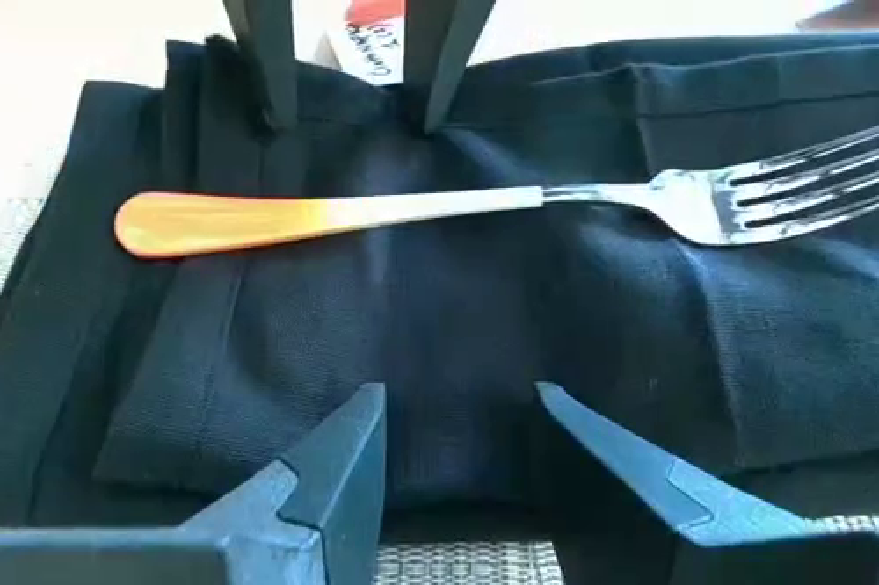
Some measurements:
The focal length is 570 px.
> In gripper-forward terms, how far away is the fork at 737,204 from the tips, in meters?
0.032 meters or so.
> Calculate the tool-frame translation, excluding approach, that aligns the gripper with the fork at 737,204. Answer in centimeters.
It's 6.3 centimeters to the right and 3.5 centimeters up.
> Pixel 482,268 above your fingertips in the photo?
Yes.
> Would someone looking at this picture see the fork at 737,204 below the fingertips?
No.
